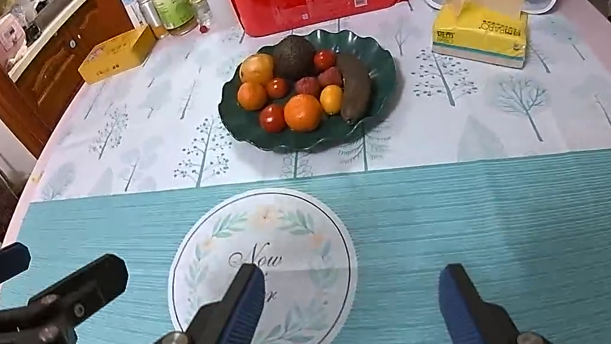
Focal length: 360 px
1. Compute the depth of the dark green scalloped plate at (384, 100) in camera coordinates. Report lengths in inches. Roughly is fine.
16 inches
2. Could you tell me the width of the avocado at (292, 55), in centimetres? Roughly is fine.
6 centimetres
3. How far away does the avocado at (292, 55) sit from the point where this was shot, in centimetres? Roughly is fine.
46 centimetres
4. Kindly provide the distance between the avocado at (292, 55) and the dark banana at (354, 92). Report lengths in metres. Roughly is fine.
0.11 metres
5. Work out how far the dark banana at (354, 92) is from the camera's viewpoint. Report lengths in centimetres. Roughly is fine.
42 centimetres
